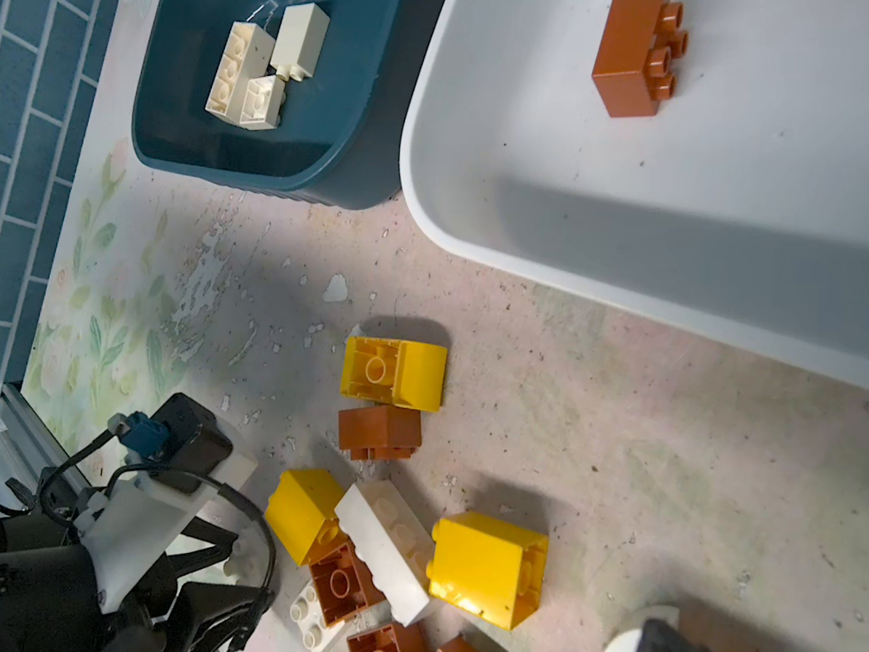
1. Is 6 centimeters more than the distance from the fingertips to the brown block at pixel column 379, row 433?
no
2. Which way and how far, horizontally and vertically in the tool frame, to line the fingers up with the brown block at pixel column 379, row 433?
The gripper should go 0.1 centimeters left and 4.9 centimeters down.
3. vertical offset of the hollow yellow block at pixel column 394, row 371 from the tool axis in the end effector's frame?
Shift 2.6 centimeters down.
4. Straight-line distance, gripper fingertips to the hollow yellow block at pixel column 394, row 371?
Something like 16.3 centimeters.
